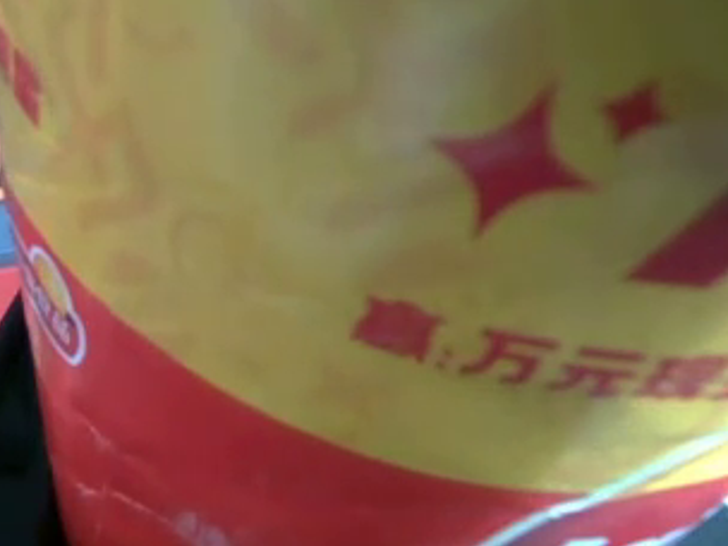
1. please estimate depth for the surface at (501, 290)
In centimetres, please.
4.6cm
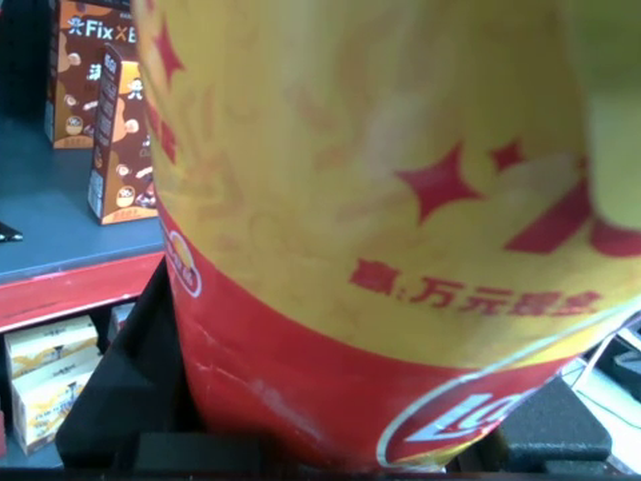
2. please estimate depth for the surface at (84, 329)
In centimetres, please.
59.8cm
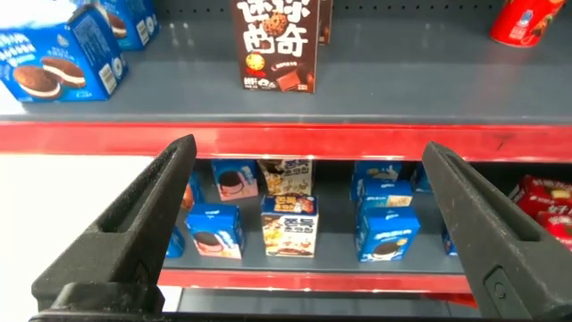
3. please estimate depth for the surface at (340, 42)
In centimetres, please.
43.5cm
